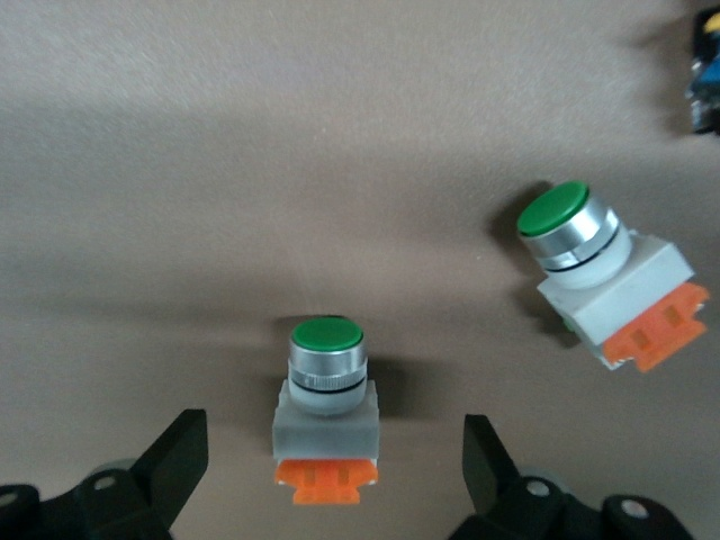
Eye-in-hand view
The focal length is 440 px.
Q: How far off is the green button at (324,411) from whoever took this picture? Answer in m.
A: Estimated at 0.144 m.
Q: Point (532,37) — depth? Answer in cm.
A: Roughly 13.6 cm.
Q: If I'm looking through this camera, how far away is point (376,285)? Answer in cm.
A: Somewhere near 16.0 cm.
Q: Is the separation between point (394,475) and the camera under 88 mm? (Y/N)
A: N.
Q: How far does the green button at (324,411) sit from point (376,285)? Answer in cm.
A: ~4.8 cm
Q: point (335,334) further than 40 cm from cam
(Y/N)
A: N.
